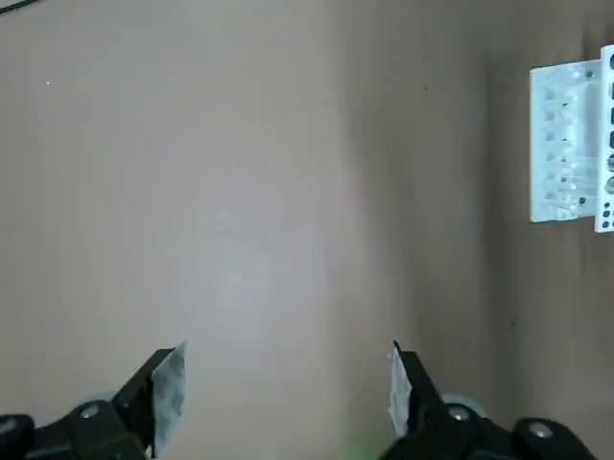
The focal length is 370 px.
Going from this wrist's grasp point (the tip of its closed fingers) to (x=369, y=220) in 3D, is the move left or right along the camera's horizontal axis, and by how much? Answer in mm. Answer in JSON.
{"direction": "right", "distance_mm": 102}

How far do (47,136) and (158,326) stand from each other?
33.7 centimetres

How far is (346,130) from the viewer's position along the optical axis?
1.787 ft

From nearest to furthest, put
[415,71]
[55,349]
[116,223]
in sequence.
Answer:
[415,71]
[116,223]
[55,349]

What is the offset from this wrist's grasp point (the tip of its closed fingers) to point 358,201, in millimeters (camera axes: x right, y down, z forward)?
(83, -102, 410)

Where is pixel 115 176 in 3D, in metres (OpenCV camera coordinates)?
(-0.294, -0.089, 0.563)

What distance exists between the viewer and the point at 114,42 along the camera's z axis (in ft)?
1.721

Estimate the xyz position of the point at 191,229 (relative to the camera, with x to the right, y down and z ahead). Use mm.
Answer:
(-182, -9, 578)

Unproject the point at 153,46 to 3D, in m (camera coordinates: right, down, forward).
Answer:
(-0.220, -0.269, 0.525)

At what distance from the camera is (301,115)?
1.776 ft

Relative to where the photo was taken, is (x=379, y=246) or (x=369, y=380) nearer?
(x=379, y=246)

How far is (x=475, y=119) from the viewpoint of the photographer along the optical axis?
0.538 meters

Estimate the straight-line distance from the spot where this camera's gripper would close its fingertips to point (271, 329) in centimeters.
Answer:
46.9

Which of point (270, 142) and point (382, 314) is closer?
point (270, 142)

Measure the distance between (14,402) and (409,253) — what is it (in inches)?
28.41

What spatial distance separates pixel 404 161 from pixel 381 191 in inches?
2.16

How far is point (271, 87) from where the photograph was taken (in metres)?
0.534

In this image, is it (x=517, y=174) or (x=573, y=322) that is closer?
(x=517, y=174)

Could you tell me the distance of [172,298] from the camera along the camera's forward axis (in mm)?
602

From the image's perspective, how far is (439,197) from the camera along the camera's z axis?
563 millimetres

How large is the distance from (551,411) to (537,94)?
1.716ft

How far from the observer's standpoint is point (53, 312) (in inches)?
24.01

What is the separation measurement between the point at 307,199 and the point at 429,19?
304 millimetres

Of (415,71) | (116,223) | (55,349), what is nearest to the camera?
(415,71)

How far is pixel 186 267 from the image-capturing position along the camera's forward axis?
0.591 metres

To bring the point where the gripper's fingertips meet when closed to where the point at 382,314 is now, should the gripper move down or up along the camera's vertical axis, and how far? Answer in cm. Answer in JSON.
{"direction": "down", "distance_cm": 7.8}

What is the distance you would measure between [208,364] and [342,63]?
52.1cm
